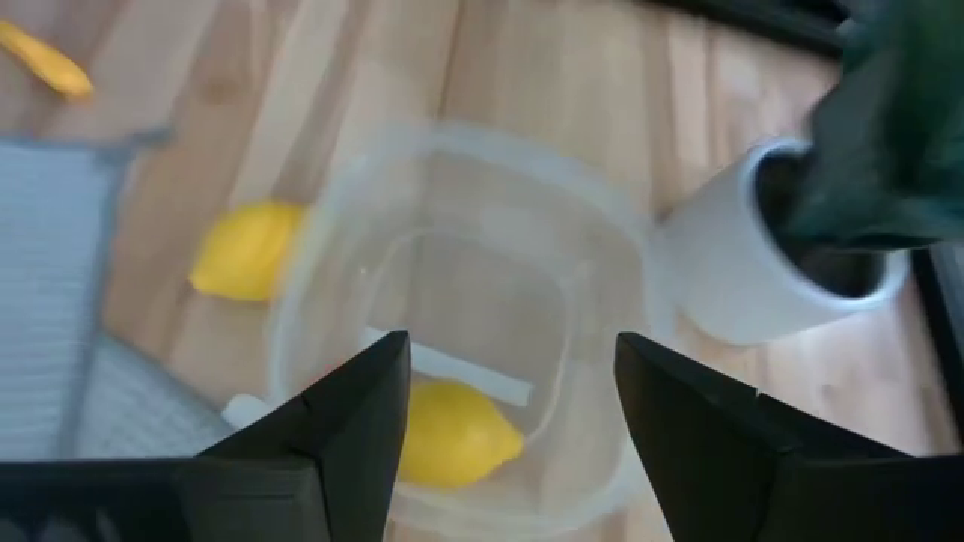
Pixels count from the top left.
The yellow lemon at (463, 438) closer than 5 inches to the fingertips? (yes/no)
Yes.
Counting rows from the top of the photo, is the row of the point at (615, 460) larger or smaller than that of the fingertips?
Larger.
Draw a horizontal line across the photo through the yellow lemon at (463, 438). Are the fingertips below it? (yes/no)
No.
